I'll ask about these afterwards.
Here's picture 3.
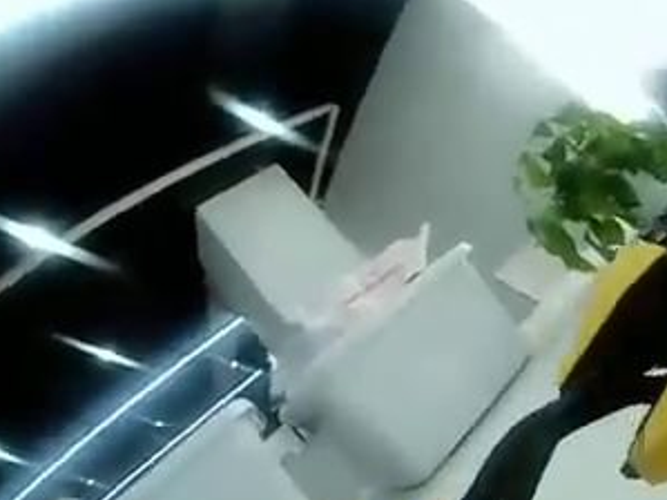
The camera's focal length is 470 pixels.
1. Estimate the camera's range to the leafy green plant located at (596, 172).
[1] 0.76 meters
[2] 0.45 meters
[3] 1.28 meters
1
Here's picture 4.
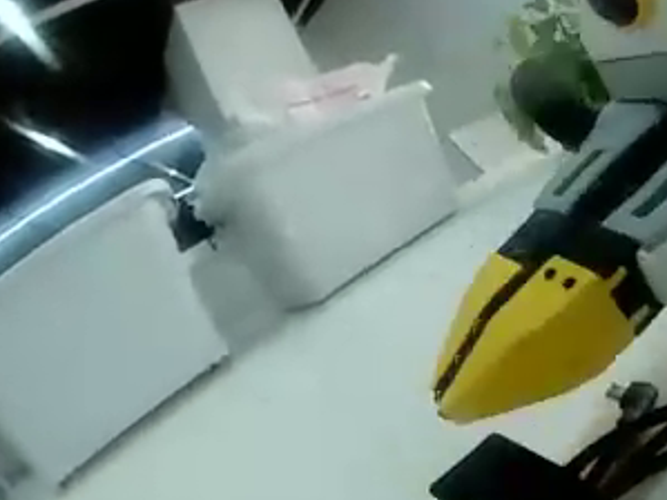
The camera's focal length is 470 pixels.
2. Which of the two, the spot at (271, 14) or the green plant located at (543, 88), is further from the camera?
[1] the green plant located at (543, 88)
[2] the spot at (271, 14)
2
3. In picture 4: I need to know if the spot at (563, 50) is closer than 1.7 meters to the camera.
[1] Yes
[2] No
1
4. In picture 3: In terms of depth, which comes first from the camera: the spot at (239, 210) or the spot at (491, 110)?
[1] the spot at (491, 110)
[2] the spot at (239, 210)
1
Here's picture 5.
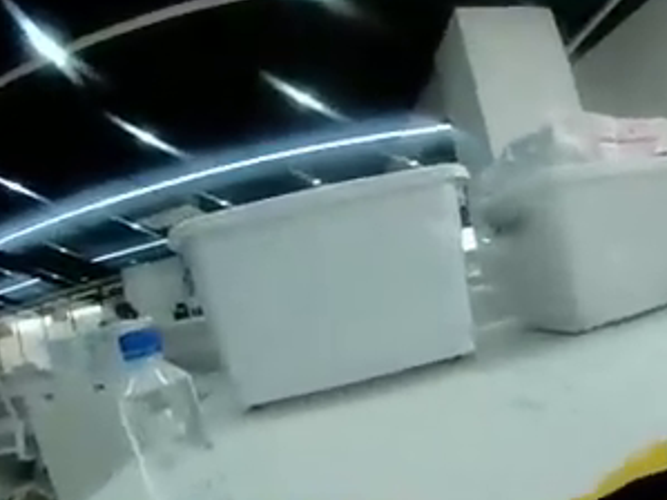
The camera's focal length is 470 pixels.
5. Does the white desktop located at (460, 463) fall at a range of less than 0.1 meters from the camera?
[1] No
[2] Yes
1
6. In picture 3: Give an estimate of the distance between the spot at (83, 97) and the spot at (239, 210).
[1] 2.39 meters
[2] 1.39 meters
2
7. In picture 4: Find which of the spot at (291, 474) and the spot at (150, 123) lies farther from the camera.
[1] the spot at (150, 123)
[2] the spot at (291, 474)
1
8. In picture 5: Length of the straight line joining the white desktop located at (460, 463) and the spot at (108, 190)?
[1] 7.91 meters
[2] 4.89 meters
2
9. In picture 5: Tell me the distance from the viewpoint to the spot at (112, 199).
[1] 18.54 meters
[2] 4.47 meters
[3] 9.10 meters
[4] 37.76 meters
2
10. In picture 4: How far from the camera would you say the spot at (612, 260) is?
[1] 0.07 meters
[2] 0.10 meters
2
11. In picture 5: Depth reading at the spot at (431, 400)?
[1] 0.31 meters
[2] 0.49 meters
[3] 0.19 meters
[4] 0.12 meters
2
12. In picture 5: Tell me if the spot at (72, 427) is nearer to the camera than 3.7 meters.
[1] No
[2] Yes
2
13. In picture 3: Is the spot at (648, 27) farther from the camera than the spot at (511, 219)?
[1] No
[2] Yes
1
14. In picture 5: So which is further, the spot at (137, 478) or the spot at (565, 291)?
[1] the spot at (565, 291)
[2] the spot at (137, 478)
1
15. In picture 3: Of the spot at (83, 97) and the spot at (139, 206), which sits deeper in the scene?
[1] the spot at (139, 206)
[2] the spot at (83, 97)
1
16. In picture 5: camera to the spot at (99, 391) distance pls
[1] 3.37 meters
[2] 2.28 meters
2
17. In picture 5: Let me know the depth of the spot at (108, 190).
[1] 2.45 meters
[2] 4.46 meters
2
